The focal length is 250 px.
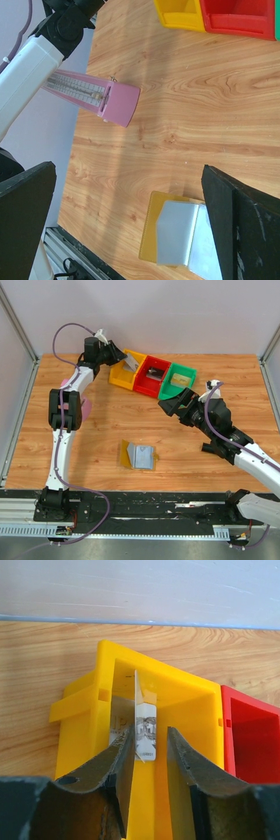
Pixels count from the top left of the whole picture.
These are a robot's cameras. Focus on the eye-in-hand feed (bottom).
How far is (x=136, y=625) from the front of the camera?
0.279 m

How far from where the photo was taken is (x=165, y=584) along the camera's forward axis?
21.4cm

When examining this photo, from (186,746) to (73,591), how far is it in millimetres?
144

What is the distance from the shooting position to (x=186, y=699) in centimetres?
22.7

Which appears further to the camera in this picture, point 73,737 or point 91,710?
point 73,737

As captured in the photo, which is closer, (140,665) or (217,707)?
(140,665)

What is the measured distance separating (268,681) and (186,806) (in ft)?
1.506

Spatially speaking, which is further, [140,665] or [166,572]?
[166,572]

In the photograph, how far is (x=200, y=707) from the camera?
0.218m

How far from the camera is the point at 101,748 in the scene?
13.6cm

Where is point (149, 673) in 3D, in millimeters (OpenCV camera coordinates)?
(6, -18, 174)

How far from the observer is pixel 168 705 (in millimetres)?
246

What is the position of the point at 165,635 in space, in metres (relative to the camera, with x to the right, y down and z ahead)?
(0.031, -0.077, 0.305)

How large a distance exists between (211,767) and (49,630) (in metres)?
0.181

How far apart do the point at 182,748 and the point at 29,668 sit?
0.144 m

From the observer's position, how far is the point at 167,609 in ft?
0.890

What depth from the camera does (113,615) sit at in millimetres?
248
